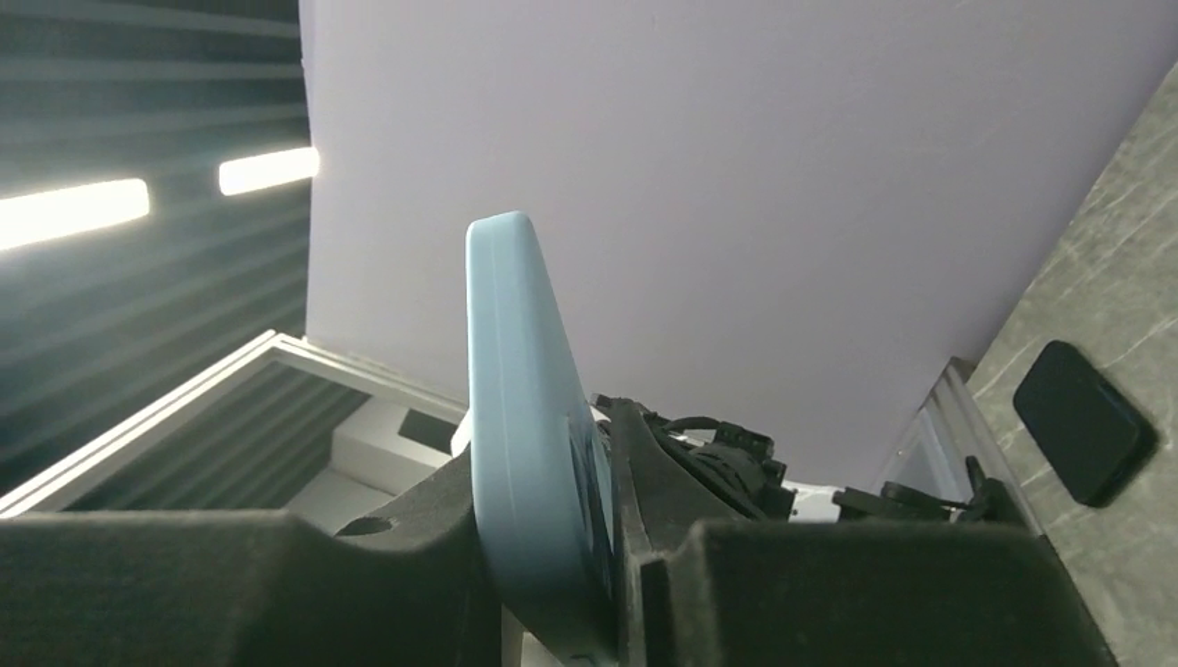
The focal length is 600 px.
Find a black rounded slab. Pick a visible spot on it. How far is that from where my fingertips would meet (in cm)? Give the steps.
Where the fingertips would meet: pixel (576, 406), depth ≈ 14.9 cm
Black rounded slab: pixel (1084, 424), depth ≈ 46.2 cm
Forward = object depth − fingertip depth = 46.2 − 14.9 = 31.3 cm
Right of the fingertips ≈ 38.1 cm
Down from the fingertips ≈ 5.4 cm
Distance = √(forward² + right² + down²) = √(31.3² + 38.1² + 5.4²) = 49.6 cm
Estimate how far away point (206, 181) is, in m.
2.219
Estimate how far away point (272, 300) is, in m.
2.764
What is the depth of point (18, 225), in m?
1.505
